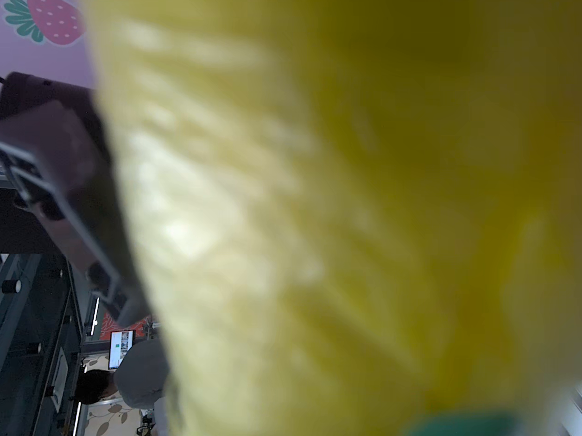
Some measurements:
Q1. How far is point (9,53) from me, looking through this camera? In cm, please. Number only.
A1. 53.3

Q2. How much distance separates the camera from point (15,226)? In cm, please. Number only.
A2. 73.8

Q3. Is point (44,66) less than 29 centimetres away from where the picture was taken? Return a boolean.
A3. False

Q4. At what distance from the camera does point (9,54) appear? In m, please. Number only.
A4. 0.534

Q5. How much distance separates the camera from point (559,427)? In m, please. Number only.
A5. 0.233

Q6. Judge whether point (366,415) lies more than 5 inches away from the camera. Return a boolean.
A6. False

